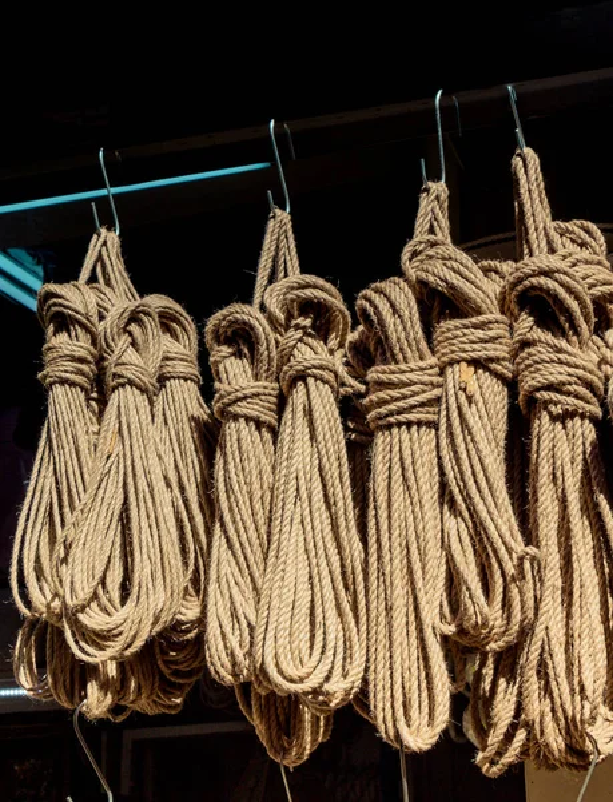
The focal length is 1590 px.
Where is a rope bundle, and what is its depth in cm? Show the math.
Location: (250, 507)
Opposite edges: (270, 218), (278, 759)
Size in pixels = sqrt((278 - 270)^2 + (759 - 218)^2) = 541 px
Actual size: about 40.5 cm
Depth = focal length * actual size / size in pixels = 1590 * 40.5 / 541 = 119.0 cm
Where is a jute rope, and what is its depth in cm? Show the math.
Location: (402, 517)
Opposite edges: (410, 750), (422, 197)
Size in pixels = sqrt((422 - 410)^2 + (750 - 197)^2) = 553 px
Actual size: about 38.9 cm
Depth = focal length * actual size / size in pixels = 1590 * 38.9 / 553 = 111.8 cm
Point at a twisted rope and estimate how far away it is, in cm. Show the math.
Location: (311, 511)
Opposite edges: (279, 214), (315, 711)
Size in pixels = sqrt((315 - 279)^2 + (711 - 214)^2) = 498 px
Actual size: about 35.7 cm
Depth = focal length * actual size / size in pixels = 1590 * 35.7 / 498 = 114.0 cm
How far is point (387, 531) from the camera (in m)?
1.119
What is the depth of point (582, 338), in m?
1.131
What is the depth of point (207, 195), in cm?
150.6
